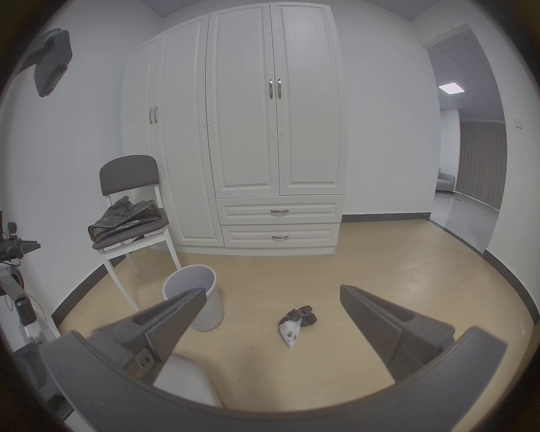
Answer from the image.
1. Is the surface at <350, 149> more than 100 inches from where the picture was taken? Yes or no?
no
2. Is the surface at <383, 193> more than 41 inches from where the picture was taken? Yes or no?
yes
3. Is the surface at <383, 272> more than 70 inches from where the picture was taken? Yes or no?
no
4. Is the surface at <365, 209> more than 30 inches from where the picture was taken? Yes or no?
yes
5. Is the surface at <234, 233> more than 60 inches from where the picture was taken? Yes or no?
no
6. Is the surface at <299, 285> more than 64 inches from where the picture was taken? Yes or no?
no
